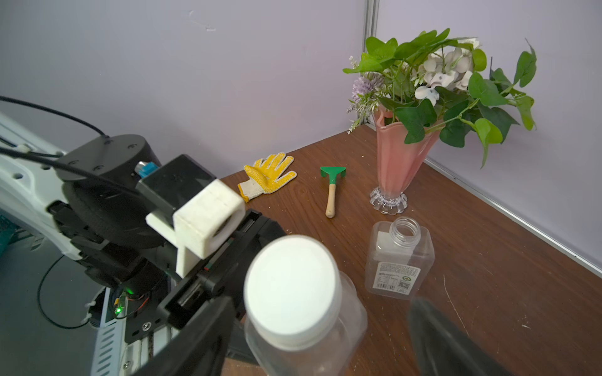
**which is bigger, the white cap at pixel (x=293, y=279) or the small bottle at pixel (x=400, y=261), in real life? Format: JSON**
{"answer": "small bottle"}

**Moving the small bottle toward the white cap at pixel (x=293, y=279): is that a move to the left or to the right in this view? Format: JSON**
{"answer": "left"}

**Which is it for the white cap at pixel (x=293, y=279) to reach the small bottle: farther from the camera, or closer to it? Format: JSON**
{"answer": "farther"}

